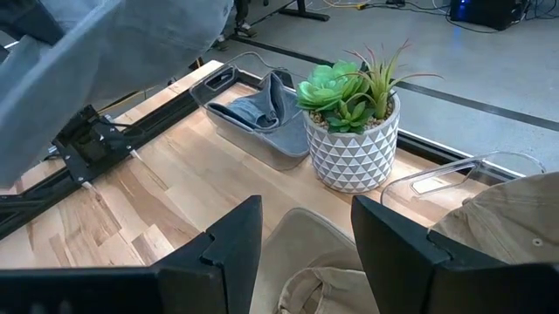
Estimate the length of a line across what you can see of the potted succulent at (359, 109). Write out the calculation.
True size ~ 13.9 cm
Edge pixels: (305, 81), (397, 129)
Size in pixels = sqrt((397 - 305)**2 + (129 - 81)**2) = 104 px
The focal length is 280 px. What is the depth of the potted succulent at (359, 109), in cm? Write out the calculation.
Depth = focal length * true size / size in pixels = 280 * 13.9 / 104 = 37.4 cm
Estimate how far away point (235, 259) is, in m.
0.067
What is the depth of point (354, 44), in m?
2.439
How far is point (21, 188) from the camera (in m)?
0.613
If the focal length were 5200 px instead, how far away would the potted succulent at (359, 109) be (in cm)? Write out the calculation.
Depth = focal length * true size / size in pixels = 5200 * 13.9 / 104 = 695.0 cm
